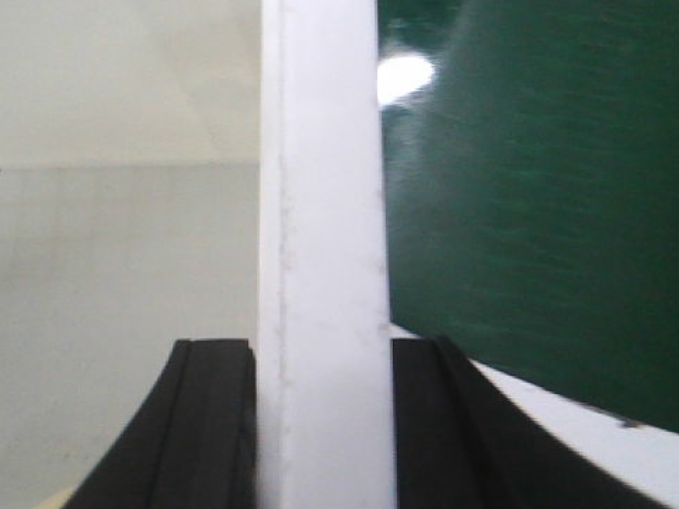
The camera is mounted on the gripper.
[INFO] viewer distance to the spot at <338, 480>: 8.5 cm
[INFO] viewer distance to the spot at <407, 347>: 10.4 cm
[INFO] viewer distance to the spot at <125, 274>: 32.5 cm
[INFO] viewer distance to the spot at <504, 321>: 42.7 cm
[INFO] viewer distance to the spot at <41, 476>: 35.0 cm
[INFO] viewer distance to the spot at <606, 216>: 44.6 cm
